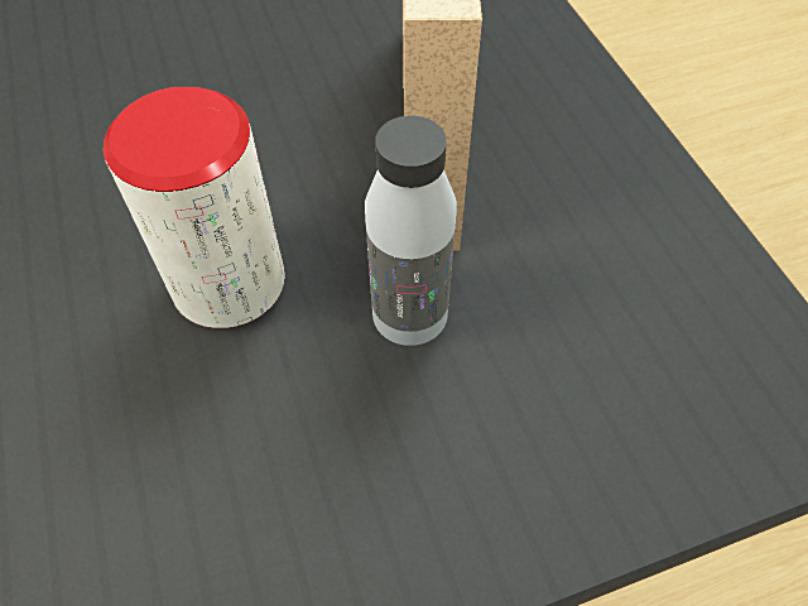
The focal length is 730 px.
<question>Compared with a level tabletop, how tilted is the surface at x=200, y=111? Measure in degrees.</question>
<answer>0</answer>
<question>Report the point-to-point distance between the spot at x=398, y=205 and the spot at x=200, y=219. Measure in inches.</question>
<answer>3.6</answer>
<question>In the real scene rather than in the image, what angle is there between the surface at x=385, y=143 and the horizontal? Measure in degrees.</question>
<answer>0</answer>
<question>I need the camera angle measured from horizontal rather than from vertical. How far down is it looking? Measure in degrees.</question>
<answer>56</answer>
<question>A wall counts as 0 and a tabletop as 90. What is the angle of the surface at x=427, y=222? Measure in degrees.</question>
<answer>18</answer>
